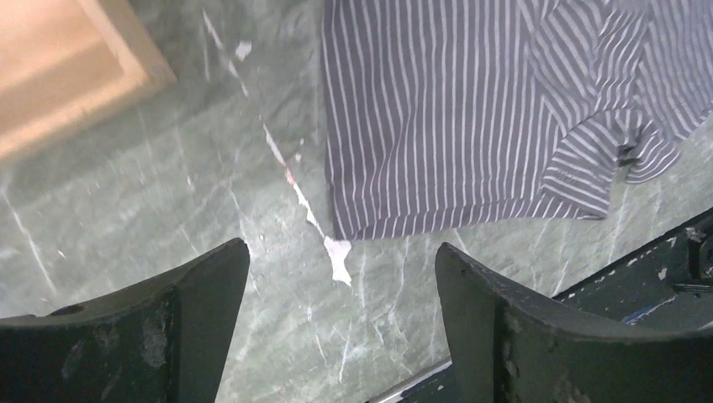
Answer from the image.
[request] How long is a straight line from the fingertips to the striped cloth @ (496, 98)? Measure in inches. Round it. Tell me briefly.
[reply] Around 6 in to the striped cloth @ (496, 98).
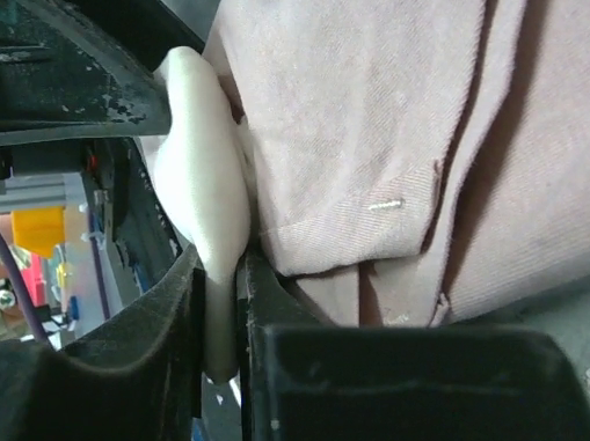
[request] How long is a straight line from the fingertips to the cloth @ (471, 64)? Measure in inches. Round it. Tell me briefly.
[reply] Around 4 in to the cloth @ (471, 64).
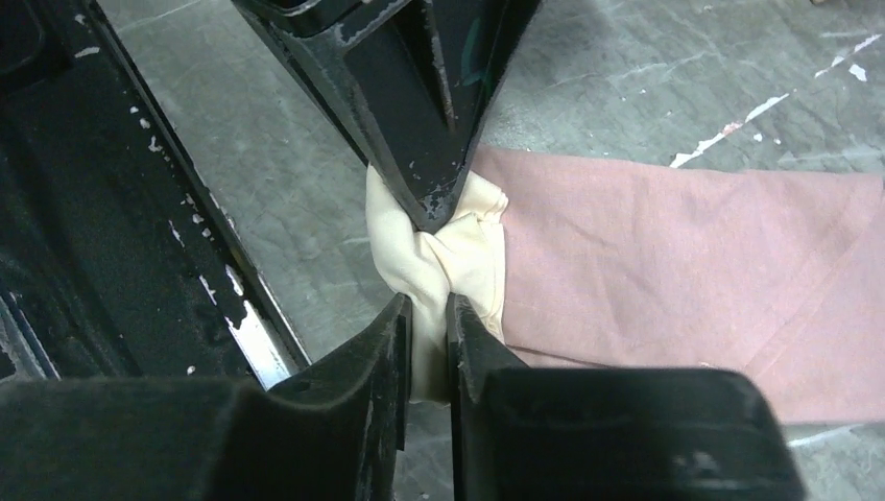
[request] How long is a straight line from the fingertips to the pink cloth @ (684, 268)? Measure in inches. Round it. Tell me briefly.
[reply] Around 4 in to the pink cloth @ (684, 268).
